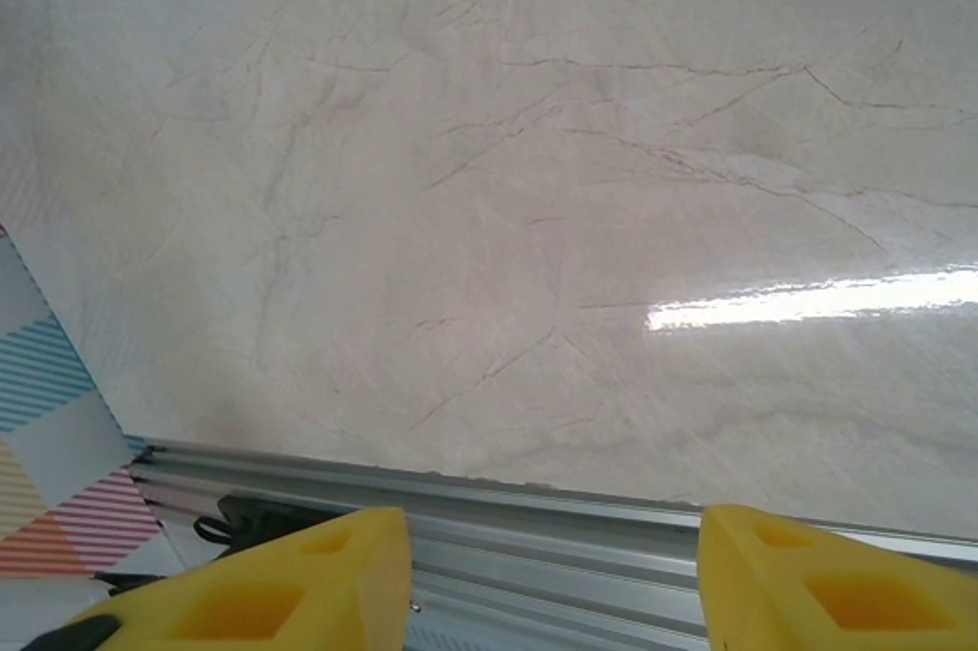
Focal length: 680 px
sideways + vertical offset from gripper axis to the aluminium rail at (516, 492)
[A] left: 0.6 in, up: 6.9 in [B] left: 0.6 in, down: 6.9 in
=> [B]
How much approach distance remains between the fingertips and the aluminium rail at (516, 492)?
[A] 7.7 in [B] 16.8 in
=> [A]
